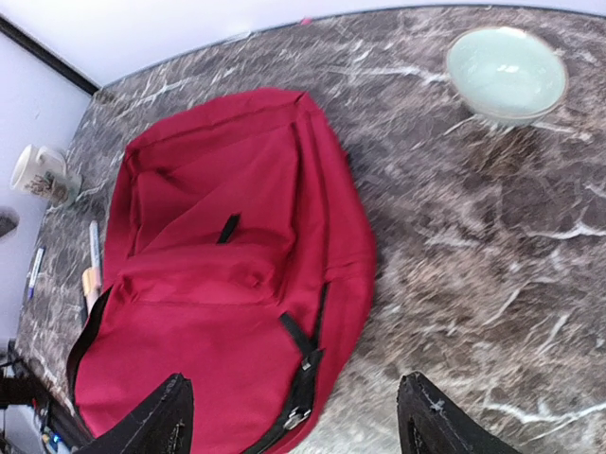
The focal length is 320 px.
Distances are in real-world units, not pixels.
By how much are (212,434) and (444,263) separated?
23.5 cm

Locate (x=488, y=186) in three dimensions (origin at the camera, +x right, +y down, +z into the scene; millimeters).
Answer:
(182, -38, 266)

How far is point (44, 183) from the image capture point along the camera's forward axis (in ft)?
1.630

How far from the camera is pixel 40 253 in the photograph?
0.579m

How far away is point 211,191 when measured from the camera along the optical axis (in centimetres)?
34.1

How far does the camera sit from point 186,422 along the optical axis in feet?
0.283

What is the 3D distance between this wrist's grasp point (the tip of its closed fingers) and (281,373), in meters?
0.139

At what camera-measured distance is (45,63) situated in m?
0.611

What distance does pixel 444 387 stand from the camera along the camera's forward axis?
23.1 centimetres

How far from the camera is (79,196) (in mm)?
567

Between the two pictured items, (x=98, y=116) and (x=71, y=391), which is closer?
(x=71, y=391)

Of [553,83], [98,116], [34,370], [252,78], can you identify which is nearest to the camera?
[553,83]

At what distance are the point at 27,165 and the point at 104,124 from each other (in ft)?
0.702

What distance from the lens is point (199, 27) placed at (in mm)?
521

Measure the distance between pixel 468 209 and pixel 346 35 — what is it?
0.298m

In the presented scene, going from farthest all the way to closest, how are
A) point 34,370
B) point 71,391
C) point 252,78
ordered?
point 34,370
point 252,78
point 71,391

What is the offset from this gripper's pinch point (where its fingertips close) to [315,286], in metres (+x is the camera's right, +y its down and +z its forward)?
(0.017, -0.004, 0.171)

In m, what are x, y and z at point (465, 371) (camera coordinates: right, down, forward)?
(0.143, 0.120, 0.228)

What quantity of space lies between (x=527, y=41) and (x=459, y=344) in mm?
300

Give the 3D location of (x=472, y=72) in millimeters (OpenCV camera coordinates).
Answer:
(177, -154, 264)

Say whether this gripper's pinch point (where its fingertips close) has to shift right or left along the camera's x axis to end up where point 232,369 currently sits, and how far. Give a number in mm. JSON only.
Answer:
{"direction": "left", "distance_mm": 50}

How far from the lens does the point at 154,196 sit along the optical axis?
38.4 centimetres

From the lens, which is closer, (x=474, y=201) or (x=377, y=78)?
(x=474, y=201)

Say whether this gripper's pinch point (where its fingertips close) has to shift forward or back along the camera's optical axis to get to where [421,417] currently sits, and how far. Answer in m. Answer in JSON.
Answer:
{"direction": "back", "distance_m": 0.018}

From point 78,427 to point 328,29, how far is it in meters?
0.749

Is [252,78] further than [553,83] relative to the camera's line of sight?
Yes

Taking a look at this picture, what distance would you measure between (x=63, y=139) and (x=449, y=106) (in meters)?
0.899
